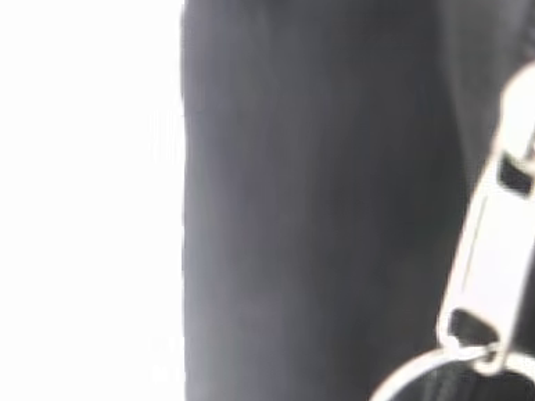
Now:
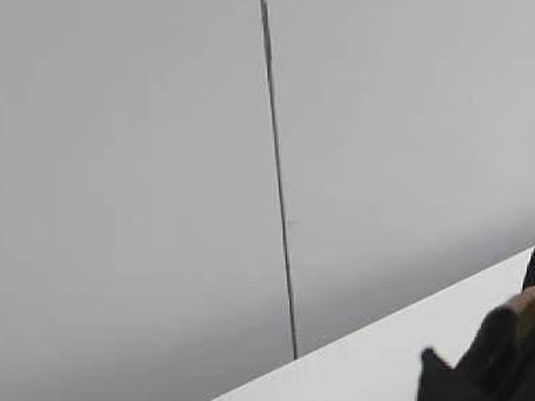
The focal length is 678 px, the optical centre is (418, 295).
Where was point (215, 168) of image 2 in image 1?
out of view
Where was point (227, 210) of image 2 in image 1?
out of view
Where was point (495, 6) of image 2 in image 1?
out of view
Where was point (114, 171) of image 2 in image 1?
out of view
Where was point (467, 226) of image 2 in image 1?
out of view
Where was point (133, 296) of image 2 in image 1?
out of view
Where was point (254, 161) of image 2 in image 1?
out of view
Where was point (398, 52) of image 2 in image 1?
out of view
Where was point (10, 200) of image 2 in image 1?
out of view
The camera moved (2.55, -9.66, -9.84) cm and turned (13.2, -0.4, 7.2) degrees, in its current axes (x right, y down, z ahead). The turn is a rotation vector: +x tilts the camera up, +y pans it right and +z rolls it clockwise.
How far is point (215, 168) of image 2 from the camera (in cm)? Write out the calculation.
Match in image 1: out of view, so can't triangulate
Estimated depth: about 53.3 cm
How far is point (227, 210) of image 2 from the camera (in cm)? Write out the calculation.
Match in image 1: out of view, so can't triangulate
Estimated depth: about 55.2 cm
